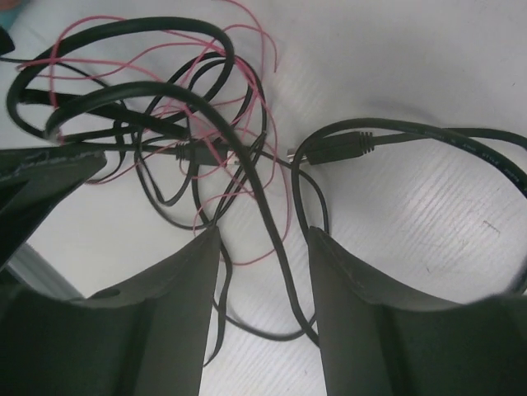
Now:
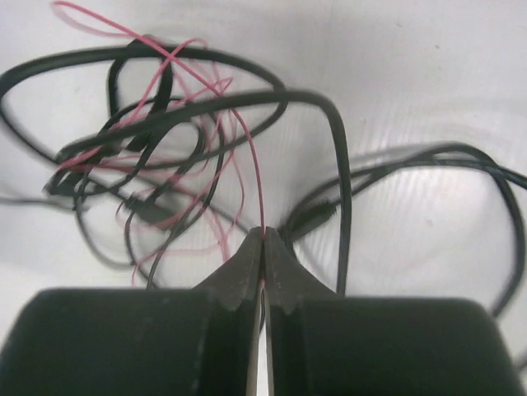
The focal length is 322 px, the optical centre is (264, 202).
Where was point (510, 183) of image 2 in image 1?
out of view
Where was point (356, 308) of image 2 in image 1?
on the gripper
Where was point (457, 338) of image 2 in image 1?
on the gripper
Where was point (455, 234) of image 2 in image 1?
out of view
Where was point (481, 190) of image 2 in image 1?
out of view
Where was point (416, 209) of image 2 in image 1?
out of view
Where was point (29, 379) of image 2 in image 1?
on the gripper
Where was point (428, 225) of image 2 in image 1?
out of view
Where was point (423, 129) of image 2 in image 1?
out of view
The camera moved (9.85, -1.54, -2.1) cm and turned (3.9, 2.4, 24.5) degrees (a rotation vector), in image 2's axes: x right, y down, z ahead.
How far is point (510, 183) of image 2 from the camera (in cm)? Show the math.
In image 1: out of view, so can't triangulate
Estimated depth ≈ 18.4 cm
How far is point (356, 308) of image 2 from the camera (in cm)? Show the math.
In image 1: it moves with the camera, so can't triangulate
Estimated depth ≈ 3.3 cm
